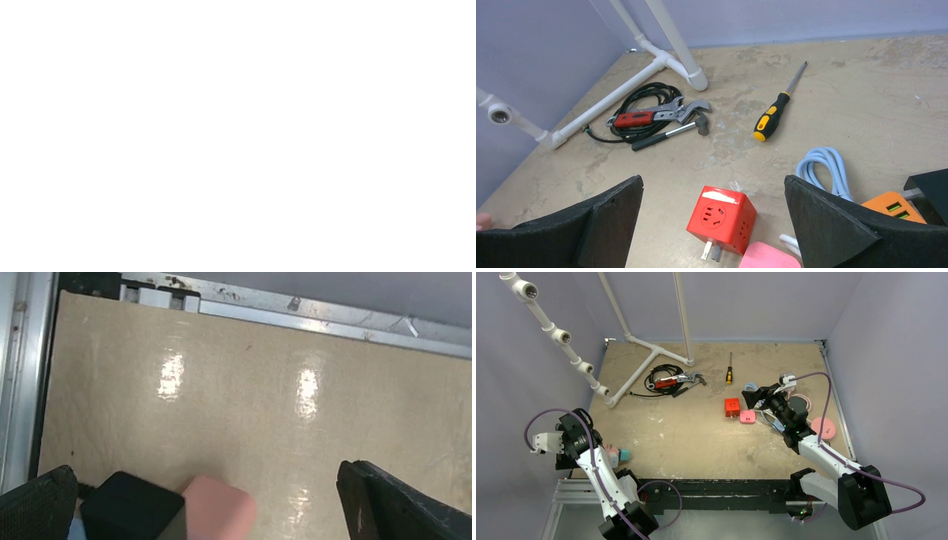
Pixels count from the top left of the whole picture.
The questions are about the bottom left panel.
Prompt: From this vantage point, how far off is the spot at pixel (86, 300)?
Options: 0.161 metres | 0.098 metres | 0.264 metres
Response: 0.264 metres

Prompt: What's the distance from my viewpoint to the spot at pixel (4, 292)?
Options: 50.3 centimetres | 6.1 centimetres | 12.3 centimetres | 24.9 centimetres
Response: 24.9 centimetres

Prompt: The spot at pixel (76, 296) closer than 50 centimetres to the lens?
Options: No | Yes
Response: Yes

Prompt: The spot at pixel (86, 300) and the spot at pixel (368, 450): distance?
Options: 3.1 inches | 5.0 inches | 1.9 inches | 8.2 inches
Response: 8.2 inches

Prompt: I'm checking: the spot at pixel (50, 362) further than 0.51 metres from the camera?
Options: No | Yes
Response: No

